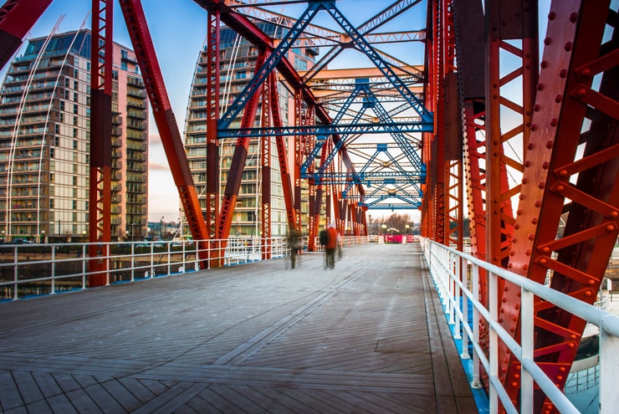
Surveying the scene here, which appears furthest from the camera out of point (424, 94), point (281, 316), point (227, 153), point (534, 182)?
point (227, 153)

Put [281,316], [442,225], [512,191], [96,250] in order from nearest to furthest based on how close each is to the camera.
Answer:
[512,191] < [281,316] < [96,250] < [442,225]

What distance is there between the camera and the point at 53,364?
525 centimetres

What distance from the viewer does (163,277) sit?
51.6 ft

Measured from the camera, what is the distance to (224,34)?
256 feet

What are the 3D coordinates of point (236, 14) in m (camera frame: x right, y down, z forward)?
(-2.95, -7.75, 20.61)

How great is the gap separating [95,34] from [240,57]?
63610 mm

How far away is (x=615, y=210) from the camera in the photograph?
2.59 meters

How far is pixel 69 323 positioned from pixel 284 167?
19762 millimetres

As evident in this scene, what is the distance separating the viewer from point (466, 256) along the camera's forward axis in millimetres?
4969

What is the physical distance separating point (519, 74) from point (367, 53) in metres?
18.1

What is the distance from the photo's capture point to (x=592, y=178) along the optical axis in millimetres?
2838

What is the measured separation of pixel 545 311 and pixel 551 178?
922 millimetres

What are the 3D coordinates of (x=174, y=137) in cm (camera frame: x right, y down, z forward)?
(-418, -215, 1583)

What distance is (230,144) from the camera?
7038 centimetres

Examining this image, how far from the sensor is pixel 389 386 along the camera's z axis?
4531mm

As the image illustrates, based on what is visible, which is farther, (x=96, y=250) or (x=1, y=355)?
(x=96, y=250)

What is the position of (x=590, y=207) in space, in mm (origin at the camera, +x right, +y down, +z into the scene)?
(1439, 4, 2613)

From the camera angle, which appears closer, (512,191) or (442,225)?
(512,191)

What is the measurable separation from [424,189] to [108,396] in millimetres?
43803

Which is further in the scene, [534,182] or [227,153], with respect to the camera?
[227,153]

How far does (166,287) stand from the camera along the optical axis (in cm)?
1284

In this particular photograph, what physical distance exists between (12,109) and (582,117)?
297 ft
